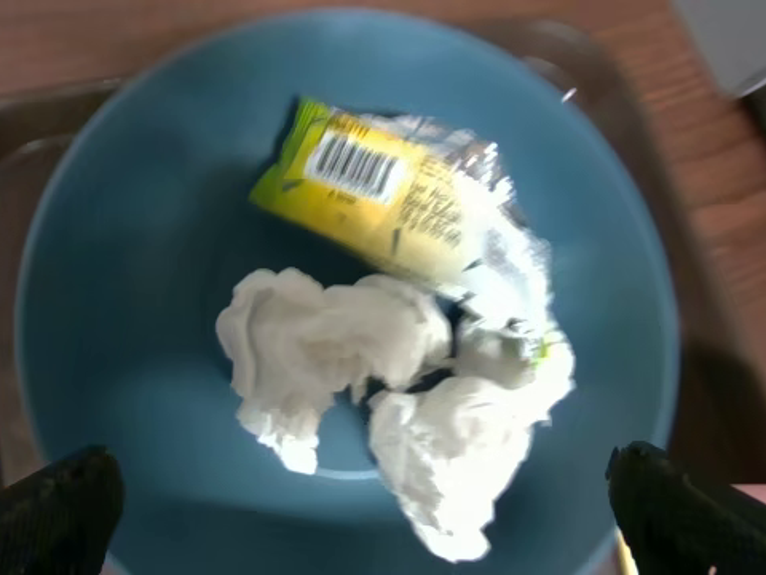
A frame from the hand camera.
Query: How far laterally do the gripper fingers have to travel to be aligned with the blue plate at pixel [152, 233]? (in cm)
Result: 7.3 cm left, approximately.
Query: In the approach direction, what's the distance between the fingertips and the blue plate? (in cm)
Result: The blue plate is 9.9 cm ahead.
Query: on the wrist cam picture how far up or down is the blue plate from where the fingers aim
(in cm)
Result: Target offset 1.0 cm up.
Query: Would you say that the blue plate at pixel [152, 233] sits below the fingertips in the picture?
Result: No.
